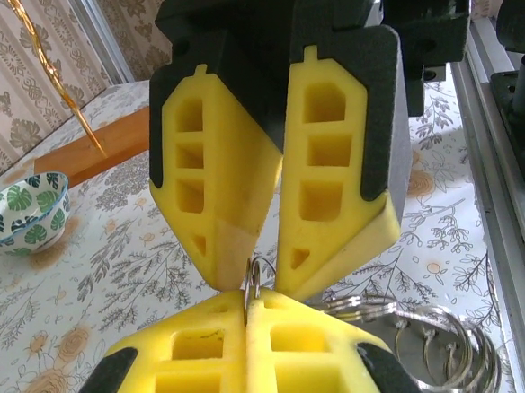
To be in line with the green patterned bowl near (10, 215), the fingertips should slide 11.5 inches to the left.
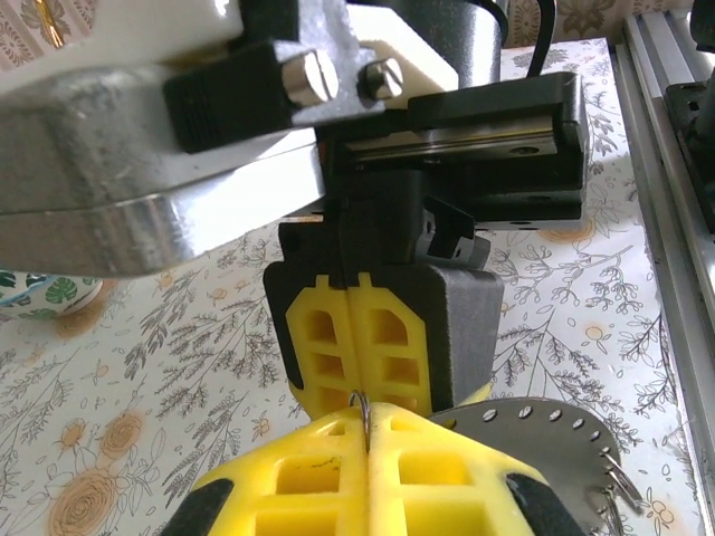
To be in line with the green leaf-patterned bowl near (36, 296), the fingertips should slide 9.8 inches to the left.
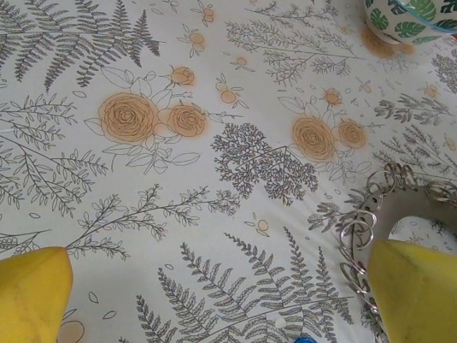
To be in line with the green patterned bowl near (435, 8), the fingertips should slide 9.9 inches to the right.
